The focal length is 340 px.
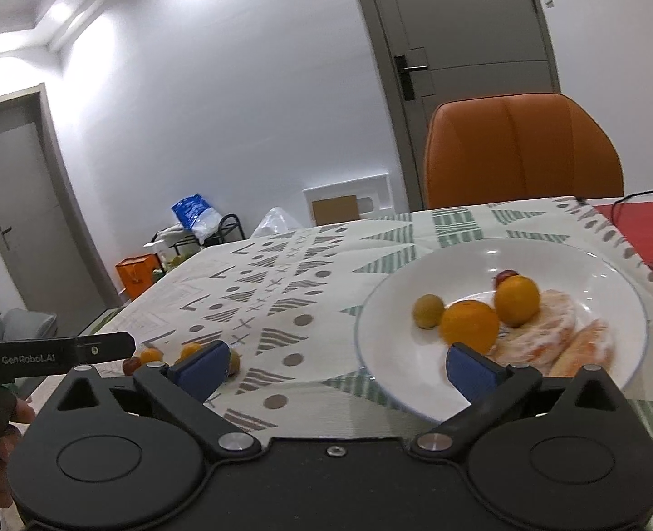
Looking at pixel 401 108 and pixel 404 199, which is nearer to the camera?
pixel 401 108

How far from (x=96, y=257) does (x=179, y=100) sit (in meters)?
1.480

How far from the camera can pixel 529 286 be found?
0.685ft

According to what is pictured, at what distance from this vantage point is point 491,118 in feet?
2.088

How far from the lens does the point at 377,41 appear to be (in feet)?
4.425

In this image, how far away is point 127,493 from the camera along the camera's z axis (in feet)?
0.123

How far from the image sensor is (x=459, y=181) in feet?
2.065

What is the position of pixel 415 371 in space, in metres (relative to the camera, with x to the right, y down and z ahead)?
(0.060, 0.072, 0.216)

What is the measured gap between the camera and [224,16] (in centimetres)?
144.1

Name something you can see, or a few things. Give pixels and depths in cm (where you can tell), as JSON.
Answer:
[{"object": "small red fruit", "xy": [506, 275]}, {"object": "white plate", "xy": [576, 272], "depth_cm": 21.8}, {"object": "red mat", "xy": [645, 231]}, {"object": "yellow-green fruit", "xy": [428, 310], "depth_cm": 24.7}]

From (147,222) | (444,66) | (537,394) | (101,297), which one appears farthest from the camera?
(101,297)

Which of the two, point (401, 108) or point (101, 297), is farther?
point (101, 297)

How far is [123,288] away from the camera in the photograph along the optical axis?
2545mm

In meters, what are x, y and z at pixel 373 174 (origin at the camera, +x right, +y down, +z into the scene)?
(0.238, -0.461, 1.673)

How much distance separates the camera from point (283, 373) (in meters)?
0.263

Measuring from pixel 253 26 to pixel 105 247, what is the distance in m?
2.080

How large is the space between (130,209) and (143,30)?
1309 millimetres

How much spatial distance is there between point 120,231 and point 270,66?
1755 mm
